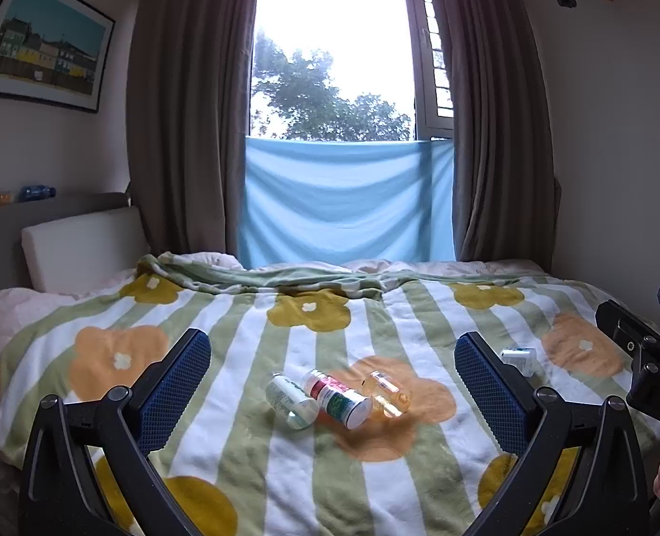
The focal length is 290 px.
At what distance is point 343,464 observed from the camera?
35.6 centimetres

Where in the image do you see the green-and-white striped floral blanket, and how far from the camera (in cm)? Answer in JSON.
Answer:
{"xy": [248, 475], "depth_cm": 32.2}

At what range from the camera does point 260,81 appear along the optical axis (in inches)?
48.02

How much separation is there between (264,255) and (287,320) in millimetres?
696

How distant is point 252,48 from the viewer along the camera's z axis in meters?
1.06

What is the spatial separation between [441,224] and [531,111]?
2.621ft

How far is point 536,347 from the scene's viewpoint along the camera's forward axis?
0.56 m

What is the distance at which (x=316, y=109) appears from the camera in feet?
4.20

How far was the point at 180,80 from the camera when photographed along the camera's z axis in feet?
3.22

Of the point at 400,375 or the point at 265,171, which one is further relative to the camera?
the point at 265,171

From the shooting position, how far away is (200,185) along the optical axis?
109.6 centimetres

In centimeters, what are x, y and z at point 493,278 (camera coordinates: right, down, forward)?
(63.3, 5.0, 101.2)

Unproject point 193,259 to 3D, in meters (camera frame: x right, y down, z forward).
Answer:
(-0.479, -0.023, 0.950)

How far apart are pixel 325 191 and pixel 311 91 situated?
1.712 feet

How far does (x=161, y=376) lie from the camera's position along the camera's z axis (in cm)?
7.8

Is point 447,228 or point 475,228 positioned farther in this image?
point 447,228

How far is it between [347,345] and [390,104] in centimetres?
119.8

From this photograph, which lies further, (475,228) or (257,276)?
(475,228)
